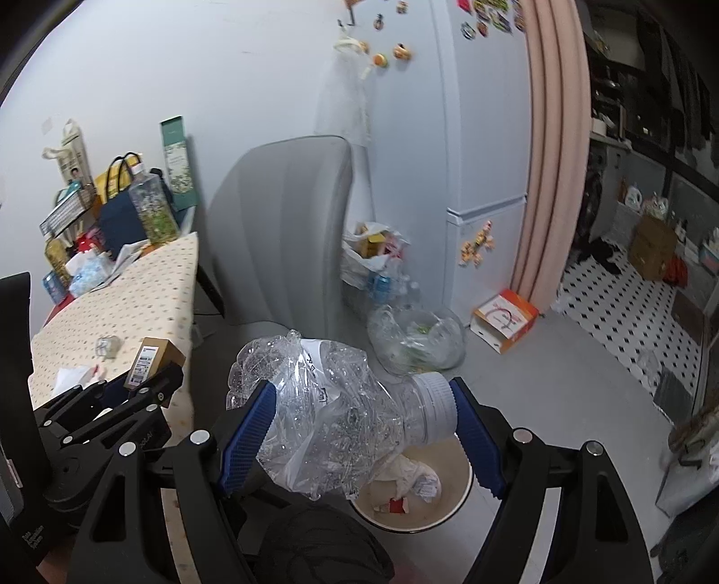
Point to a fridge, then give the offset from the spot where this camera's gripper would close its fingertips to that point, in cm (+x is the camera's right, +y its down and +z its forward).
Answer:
(485, 135), offset (39.2, -57.2, 53.8)

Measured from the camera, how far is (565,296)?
1274mm

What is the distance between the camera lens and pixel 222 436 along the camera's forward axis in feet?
0.23

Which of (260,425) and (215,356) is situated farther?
(215,356)

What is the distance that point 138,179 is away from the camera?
1.508 feet

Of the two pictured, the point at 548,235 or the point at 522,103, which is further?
the point at 548,235

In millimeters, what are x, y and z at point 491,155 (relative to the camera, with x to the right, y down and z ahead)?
(432, -497, 724)

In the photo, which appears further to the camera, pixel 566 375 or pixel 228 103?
pixel 566 375

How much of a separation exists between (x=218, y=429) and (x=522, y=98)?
1159 mm

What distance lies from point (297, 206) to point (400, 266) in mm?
694

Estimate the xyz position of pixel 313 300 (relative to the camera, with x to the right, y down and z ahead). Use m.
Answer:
(-0.076, -0.012, 0.456)

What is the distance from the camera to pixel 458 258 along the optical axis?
0.91 metres

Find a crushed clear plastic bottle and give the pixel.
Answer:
(333, 413)

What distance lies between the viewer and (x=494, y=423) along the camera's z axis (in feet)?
0.26

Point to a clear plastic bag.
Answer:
[416,337]

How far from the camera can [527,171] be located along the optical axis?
2.813 ft

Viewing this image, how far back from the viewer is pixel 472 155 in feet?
2.25

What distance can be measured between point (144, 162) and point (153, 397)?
3.552 feet

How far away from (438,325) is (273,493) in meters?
0.82

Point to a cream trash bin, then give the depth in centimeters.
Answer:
(463,494), 38.7 centimeters

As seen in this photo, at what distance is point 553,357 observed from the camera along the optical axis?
1003mm

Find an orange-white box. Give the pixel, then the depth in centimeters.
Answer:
(506,319), 108.4 centimeters
